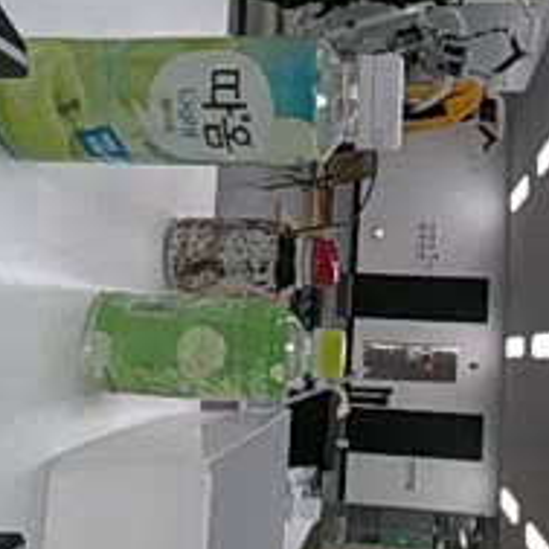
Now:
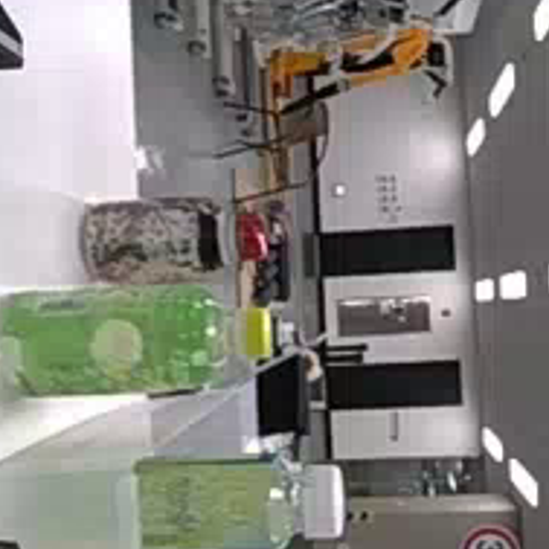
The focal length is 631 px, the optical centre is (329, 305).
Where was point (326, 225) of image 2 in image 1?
[362, 266]
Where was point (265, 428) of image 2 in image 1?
[294, 459]
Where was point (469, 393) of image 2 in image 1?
[489, 450]
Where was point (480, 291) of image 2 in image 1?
[510, 348]
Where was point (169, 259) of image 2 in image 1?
[246, 277]
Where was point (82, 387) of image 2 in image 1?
[160, 388]
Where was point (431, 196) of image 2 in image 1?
[470, 247]
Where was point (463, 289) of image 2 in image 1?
[493, 343]
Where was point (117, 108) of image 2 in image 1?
hidden
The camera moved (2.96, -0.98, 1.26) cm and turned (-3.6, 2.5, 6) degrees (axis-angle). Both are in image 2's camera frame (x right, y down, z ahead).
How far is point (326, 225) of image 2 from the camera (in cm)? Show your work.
Same point in image 1: (362, 266)
Lens distortion: small
Without the rotation = (362, 266) rotated by (3.6, -2.5, -6) degrees = (328, 224)
Disparity in x = 328 - 326 = 2 px, too small to triangulate
Depth by eye ~ 708.1 cm
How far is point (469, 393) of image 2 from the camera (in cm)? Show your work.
Same point in image 1: (489, 450)
Lens distortion: small
Without the rotation = (489, 450) rotated by (3.6, -2.5, -6) degrees = (470, 392)
Disparity in x = 470 - 469 = 1 px, too small to triangulate
Depth by eye ~ 705.0 cm
